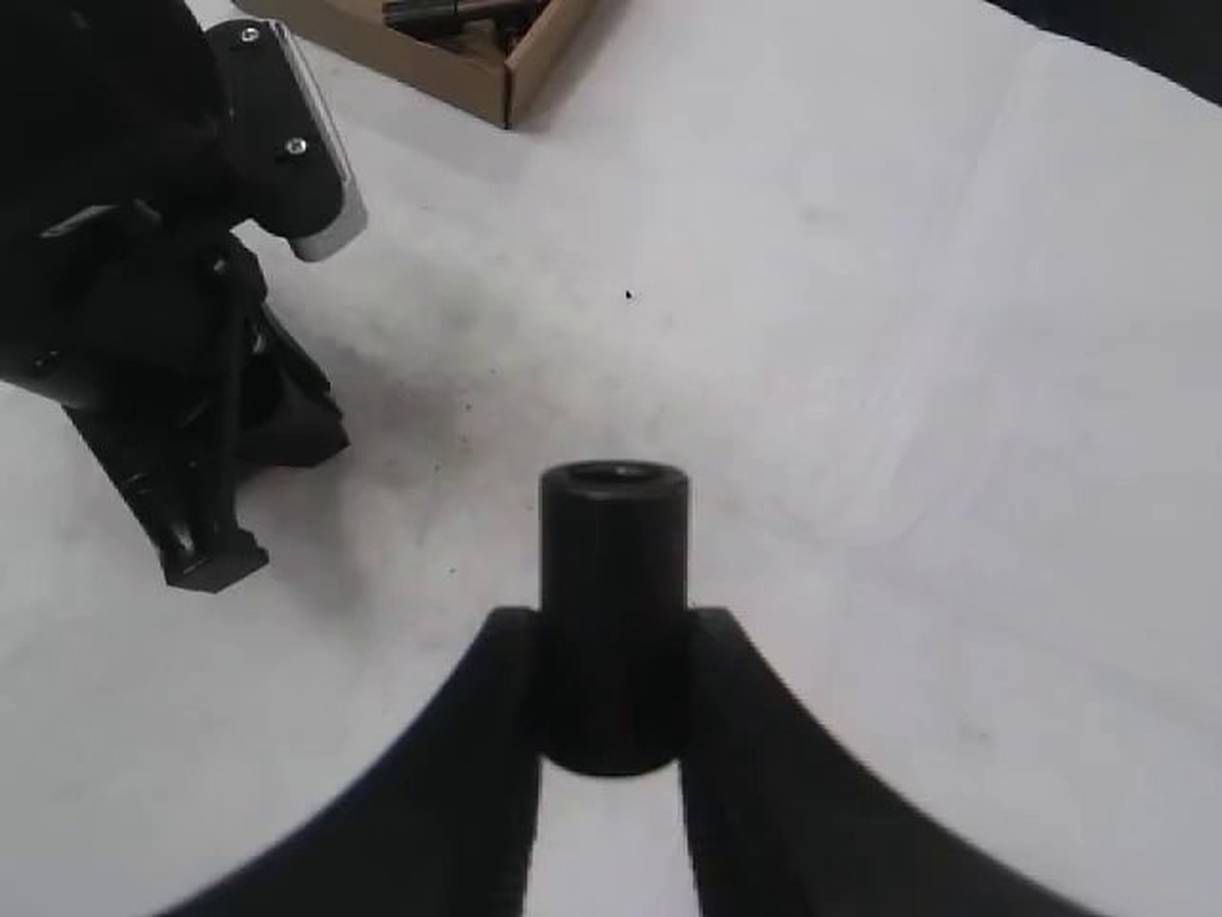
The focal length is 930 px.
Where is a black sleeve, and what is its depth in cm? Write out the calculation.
Location: (611, 602)
Endpoints: (606, 777), (619, 462)
Size in pixels = √((619 - 606)² + (777 - 462)²) = 315 px
Real size ≈ 3.7 cm
Depth = focal length · real size / size in pixels = 930 · 3.7 / 315 = 10.9 cm
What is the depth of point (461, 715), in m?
0.089
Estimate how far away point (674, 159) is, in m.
0.437
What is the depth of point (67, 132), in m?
0.175
